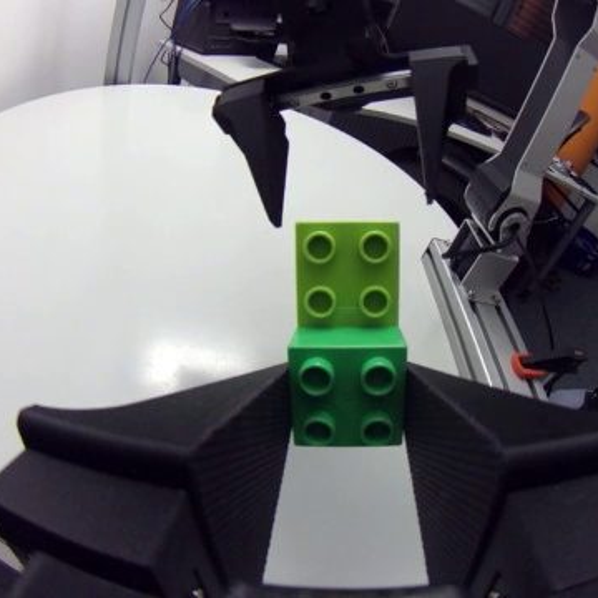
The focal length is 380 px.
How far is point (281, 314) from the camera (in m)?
0.36
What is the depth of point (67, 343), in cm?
25.2
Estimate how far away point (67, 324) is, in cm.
26.4
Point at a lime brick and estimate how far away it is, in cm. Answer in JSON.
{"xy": [346, 249], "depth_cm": 10.9}
